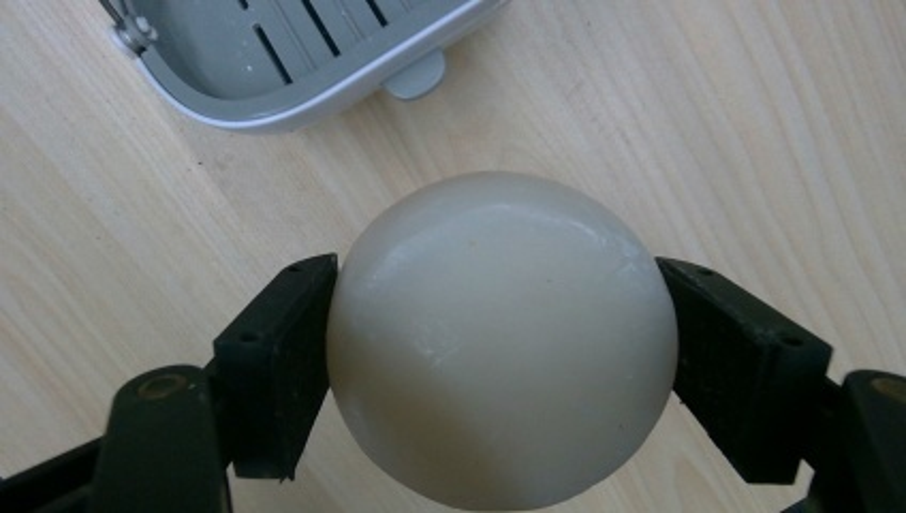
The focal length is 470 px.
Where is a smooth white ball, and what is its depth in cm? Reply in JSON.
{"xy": [501, 332], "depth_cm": 7.5}
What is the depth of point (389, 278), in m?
0.075
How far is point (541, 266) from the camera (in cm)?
7.4
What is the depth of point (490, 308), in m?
0.075
